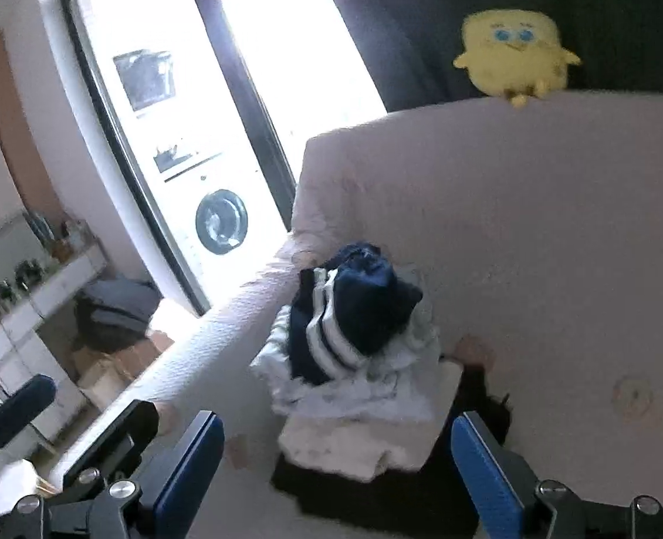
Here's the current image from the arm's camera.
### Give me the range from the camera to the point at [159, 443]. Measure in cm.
34.8

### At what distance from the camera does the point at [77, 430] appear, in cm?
137.2

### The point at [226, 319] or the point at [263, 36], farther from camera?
point at [263, 36]

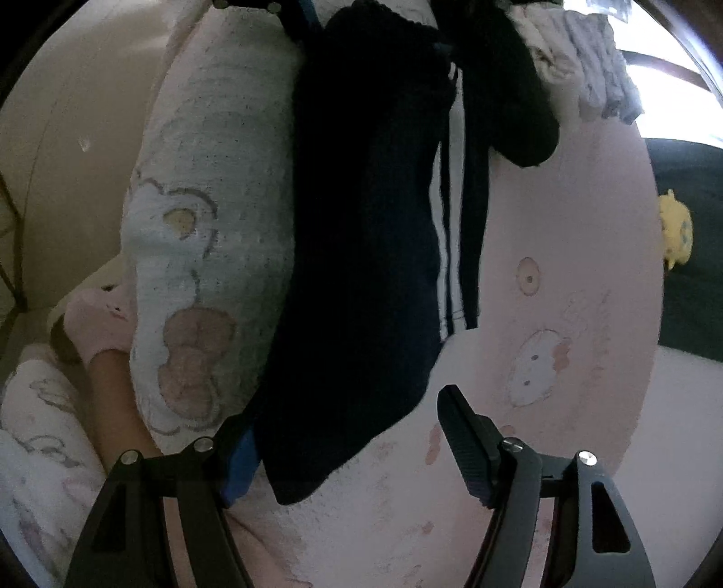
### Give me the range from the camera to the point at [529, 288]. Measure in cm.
42.6

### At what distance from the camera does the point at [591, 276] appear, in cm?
41.2

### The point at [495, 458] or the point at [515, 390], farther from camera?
point at [515, 390]

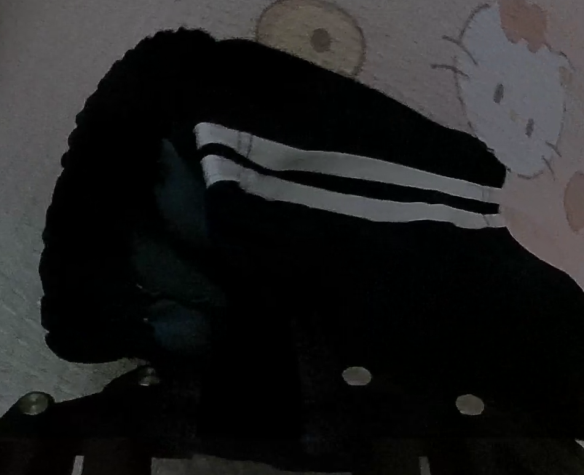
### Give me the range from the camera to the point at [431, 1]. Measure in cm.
21.5

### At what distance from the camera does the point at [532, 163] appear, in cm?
29.4

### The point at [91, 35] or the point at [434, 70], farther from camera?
point at [434, 70]

